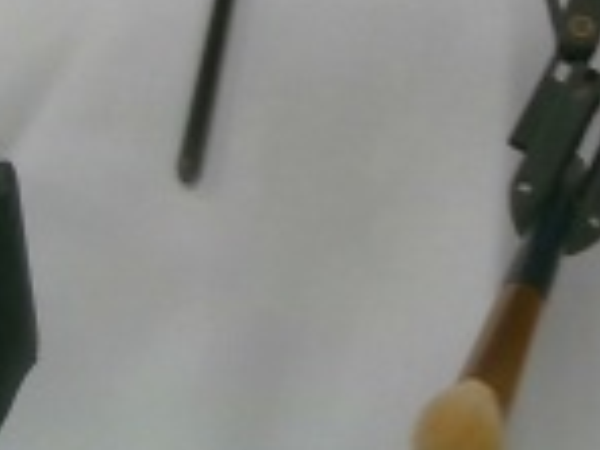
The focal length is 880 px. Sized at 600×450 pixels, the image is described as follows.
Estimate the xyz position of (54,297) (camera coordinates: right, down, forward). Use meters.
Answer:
(-0.065, 0.019, 0.244)

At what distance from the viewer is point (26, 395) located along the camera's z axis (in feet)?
0.74

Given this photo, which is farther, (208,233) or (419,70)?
(419,70)

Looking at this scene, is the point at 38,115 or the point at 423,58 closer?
the point at 38,115

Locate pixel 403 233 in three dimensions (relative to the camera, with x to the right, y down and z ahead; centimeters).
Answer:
(3.3, 0.2, 27.7)

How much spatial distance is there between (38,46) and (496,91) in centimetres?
16.5

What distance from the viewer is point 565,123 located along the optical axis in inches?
7.21

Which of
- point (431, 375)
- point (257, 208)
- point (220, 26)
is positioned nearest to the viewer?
point (431, 375)

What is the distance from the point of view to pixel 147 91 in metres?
0.29

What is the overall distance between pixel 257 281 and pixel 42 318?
0.06m

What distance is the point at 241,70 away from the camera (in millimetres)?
308

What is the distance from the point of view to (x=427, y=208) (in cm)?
28.5

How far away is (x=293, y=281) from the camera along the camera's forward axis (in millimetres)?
259

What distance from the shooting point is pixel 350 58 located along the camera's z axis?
322 mm

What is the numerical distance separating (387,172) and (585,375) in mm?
89

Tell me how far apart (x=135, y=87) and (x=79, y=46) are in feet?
0.09

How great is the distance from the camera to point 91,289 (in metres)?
0.25

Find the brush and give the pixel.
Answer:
[480, 391]
